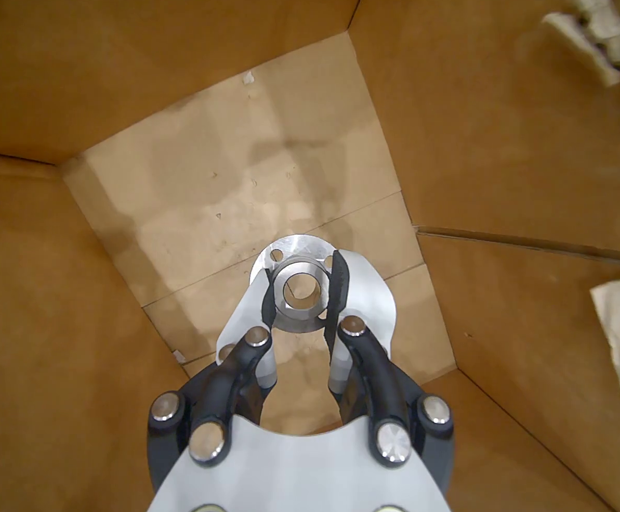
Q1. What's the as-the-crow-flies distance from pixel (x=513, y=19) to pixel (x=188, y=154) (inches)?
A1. 7.4 inches.

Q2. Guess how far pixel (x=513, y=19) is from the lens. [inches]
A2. 2.8 inches.

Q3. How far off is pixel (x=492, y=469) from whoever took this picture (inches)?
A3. 6.0 inches.

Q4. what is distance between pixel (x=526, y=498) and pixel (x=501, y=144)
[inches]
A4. 7.7 inches.

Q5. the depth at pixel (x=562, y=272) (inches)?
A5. 3.7 inches.

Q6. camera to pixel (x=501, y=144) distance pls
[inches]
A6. 3.8 inches.

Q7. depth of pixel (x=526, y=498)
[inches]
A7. 5.1 inches.

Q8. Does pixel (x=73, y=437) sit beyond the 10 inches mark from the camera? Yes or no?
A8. No.

